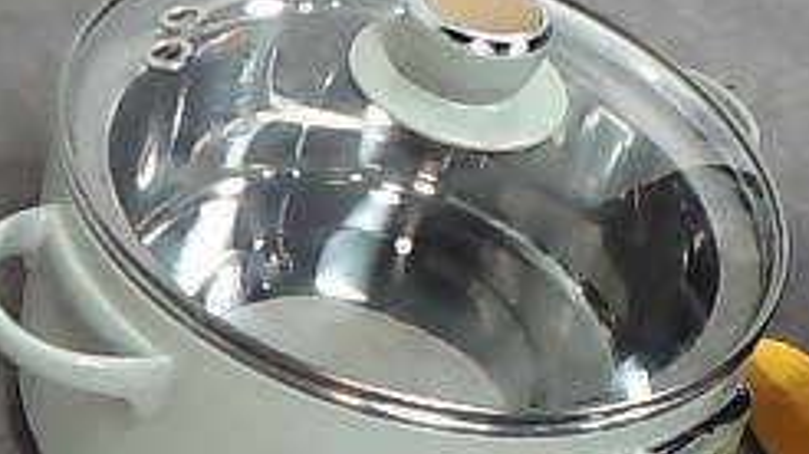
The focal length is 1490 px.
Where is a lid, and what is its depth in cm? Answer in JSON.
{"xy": [396, 231], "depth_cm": 57.4}
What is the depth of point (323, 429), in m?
0.399
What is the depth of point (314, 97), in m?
0.538
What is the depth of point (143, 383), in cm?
41.1
